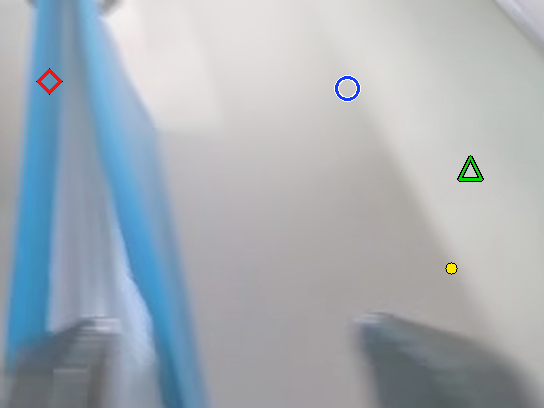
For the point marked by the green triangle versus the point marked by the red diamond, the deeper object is the point marked by the green triangle.
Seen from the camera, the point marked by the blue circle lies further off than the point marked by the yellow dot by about 6 cm.
